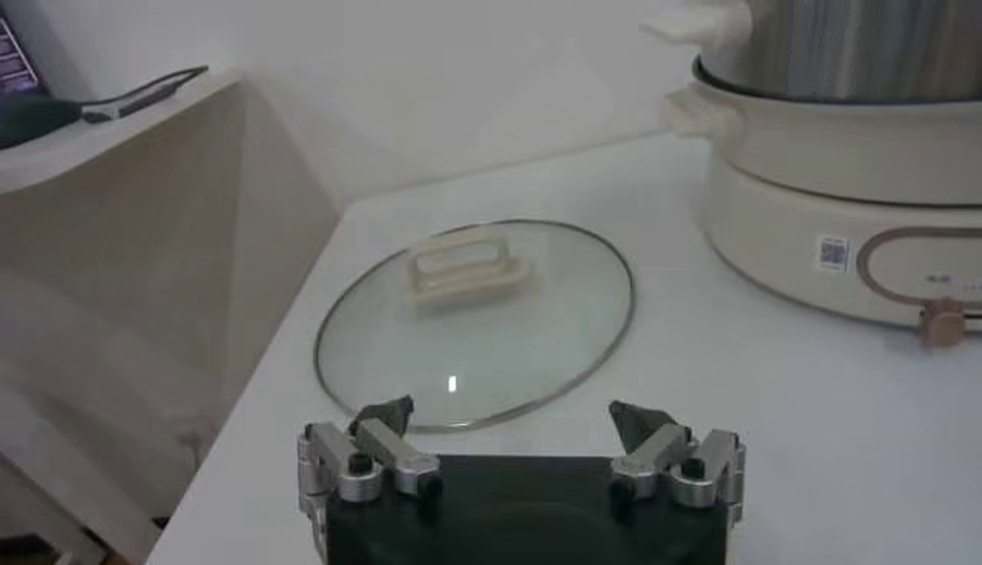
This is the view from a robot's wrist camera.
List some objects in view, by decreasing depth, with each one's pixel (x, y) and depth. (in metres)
glass pot lid: [493, 323], 0.421 m
white electric cooker: [846, 135], 0.272 m
stainless steel pot: [823, 51], 0.259 m

